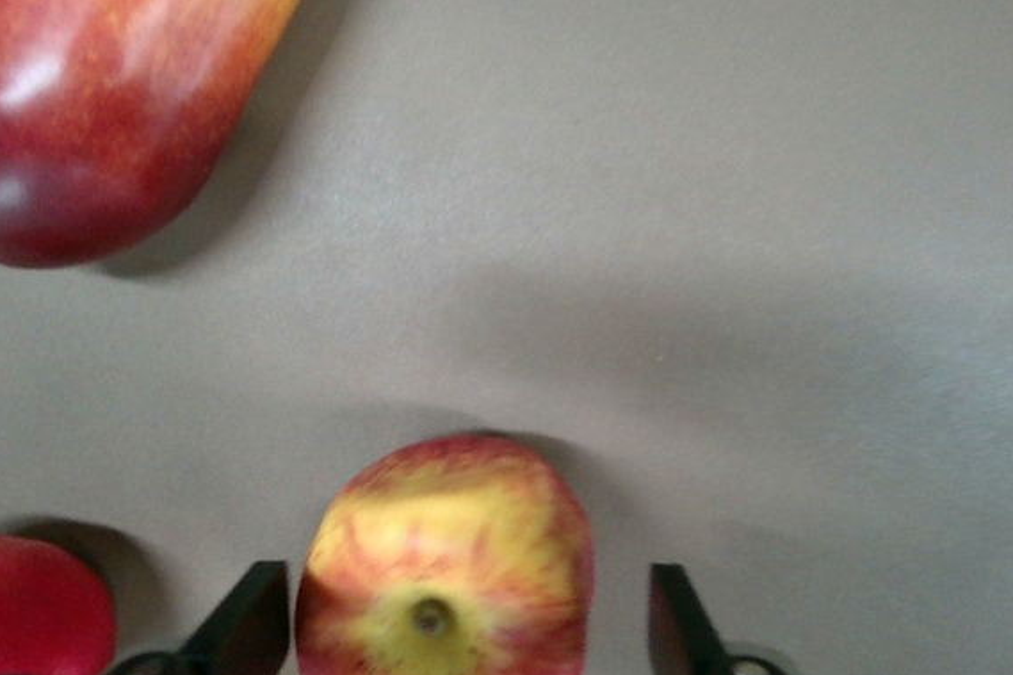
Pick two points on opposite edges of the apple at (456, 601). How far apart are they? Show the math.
Real size ≈ 6.2 cm
Endpoints: (298, 601), (590, 601)
Size in the image = 590 − 298 = 292 px
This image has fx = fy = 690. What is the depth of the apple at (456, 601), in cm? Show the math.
Depth = focal length × real size / size in the image = 690 × 6.2 / 292 = 14.7 cm
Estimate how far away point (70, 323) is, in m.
0.20
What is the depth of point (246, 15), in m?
0.16
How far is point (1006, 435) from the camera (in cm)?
18.1
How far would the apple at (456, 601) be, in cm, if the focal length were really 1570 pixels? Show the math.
Depth = focal length × real size / size in the image = 1570 × 6.2 / 292 = 33.3 cm
